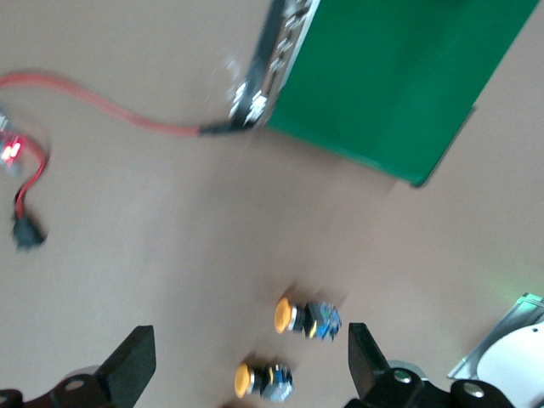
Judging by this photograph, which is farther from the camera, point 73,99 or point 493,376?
point 493,376

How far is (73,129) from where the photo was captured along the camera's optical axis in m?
0.298

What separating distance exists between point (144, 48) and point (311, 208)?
22.2 centimetres

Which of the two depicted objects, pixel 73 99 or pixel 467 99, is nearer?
pixel 467 99

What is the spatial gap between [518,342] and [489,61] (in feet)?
1.467

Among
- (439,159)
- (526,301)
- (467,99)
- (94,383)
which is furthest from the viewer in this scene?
(526,301)

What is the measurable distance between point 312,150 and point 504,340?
1.433ft

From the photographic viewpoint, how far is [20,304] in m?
0.375

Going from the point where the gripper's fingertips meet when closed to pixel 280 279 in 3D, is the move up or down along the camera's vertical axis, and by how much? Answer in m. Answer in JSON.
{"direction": "down", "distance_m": 0.026}

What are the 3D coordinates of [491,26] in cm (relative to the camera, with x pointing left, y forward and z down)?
(-15.4, 23.3, -12.9)

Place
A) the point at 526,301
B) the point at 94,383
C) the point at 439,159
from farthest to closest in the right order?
the point at 526,301, the point at 439,159, the point at 94,383

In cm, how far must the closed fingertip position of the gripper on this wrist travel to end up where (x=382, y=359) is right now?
6.8

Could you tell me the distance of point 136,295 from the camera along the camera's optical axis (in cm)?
39.0

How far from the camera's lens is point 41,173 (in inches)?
12.24

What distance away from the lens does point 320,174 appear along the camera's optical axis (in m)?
0.349

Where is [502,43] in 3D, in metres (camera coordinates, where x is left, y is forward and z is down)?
(-0.166, 0.238, -0.119)

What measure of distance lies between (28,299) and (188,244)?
0.644ft

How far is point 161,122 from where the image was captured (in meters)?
0.305

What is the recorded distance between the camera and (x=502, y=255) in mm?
435

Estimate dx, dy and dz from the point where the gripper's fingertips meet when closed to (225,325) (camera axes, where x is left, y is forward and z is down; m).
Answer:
(0.054, 0.267, 0.093)

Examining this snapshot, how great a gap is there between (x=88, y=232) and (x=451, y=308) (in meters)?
0.482

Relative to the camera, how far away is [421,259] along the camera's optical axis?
1.379 feet

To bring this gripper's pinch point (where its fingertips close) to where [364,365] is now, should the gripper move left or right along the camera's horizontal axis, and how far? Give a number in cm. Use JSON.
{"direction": "right", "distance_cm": 4.4}

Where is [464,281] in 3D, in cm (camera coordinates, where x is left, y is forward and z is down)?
(-26.0, 44.8, 10.2)

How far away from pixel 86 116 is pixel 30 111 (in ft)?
0.150

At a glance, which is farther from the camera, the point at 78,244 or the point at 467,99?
the point at 78,244

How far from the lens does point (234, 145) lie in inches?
12.75
